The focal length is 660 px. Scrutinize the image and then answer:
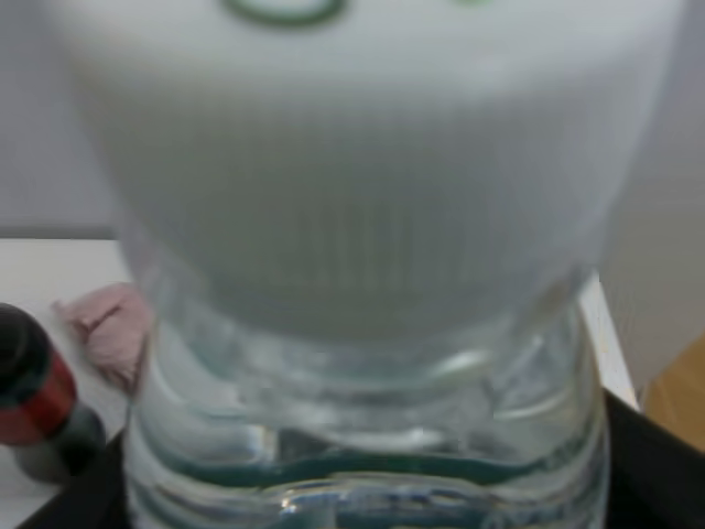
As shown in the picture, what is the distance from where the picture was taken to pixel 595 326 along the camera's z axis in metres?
0.646

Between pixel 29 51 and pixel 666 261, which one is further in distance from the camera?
pixel 666 261

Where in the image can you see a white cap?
(365,219)

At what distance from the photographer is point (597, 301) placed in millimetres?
664

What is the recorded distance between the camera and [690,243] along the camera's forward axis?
2.270 feet

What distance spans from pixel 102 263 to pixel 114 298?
0.074 metres

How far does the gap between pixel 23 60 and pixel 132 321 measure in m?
0.210

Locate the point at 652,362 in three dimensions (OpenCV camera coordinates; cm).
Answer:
(41.8, 12.9, 92.7)

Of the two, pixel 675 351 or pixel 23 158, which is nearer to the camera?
pixel 23 158

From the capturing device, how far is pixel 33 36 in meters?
0.437

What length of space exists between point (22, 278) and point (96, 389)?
145mm

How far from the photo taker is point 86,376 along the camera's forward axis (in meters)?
0.535

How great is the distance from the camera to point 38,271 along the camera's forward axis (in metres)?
0.607

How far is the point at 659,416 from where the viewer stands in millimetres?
1413

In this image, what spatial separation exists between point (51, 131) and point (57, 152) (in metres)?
0.023

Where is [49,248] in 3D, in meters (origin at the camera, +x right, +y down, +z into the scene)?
(-0.280, -0.019, 0.622)

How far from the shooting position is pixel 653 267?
0.725 m

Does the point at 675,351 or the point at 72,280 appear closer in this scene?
the point at 72,280
